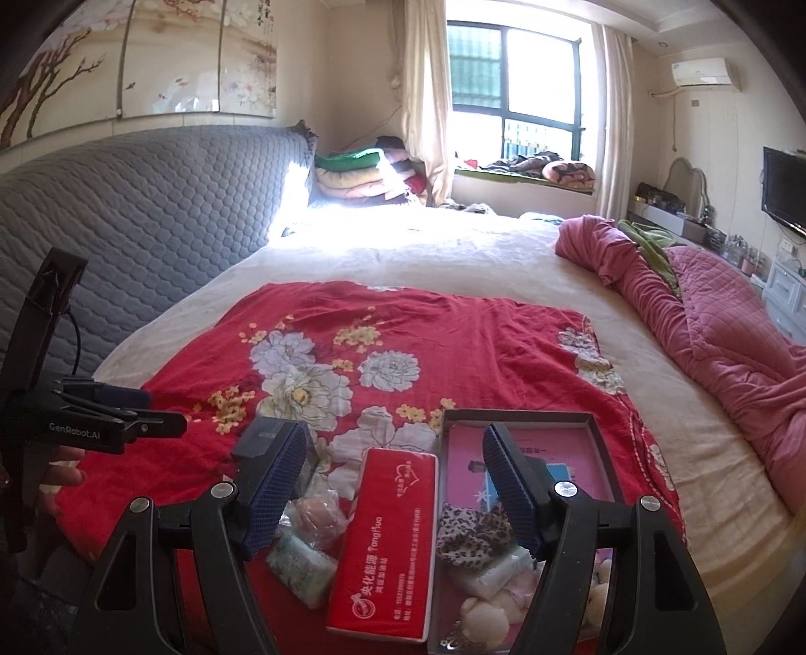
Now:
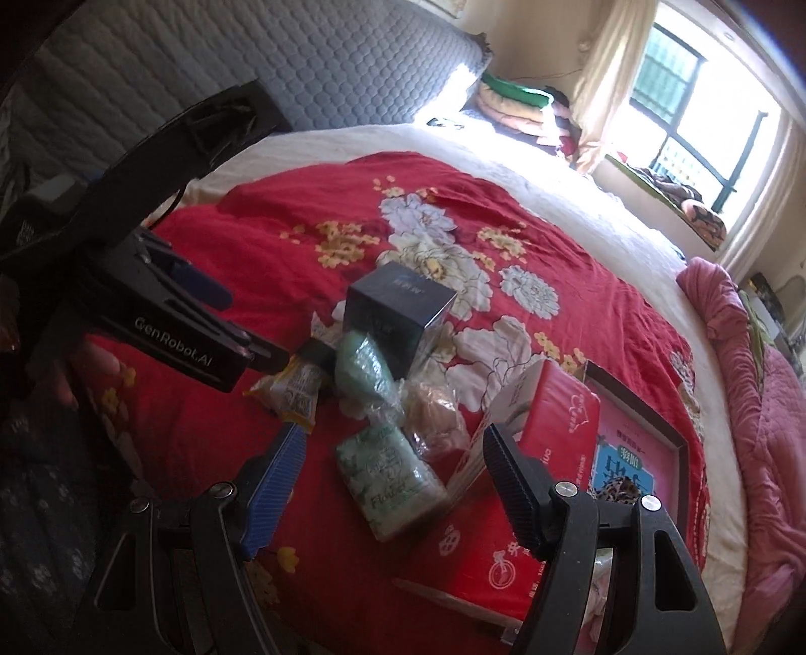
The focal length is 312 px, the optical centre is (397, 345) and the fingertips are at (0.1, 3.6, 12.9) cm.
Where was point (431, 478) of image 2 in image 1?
[323, 560]
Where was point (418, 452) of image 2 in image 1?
[311, 546]
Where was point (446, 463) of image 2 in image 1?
[337, 544]
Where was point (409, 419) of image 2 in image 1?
[299, 527]
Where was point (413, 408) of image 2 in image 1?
[298, 519]
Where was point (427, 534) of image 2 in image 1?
[330, 596]
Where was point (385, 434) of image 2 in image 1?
[286, 542]
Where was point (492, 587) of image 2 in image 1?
[359, 618]
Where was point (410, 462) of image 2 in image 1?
[306, 554]
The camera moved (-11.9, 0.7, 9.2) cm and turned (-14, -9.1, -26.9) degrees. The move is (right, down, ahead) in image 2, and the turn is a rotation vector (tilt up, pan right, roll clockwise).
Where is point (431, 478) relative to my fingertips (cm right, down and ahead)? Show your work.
Same point in image 1: (323, 560)
Lens distortion: too large to triangulate
Depth by eye ≈ 18.8 cm
Right of the camera ≈ 2.2 cm
Down from the camera ≈ 8.7 cm
Offset = (right, down, depth) - fingertips = (2.2, 8.7, 18.8) - (0.1, 3.6, 12.9) = (2.1, 5.1, 5.9) cm
Is that point where the fingertips would close? no
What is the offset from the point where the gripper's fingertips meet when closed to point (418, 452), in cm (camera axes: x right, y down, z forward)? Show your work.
Same point in image 1: (311, 546)
Lens distortion: too large to triangulate
Depth by eye ≈ 20.6 cm
Right of the camera ≈ 1.5 cm
Down from the camera ≈ 7.4 cm
Offset = (right, down, depth) - fingertips = (1.5, 7.4, 20.6) - (0.1, 3.6, 12.9) = (1.4, 3.8, 7.7) cm
Is that point where the fingertips would close? no
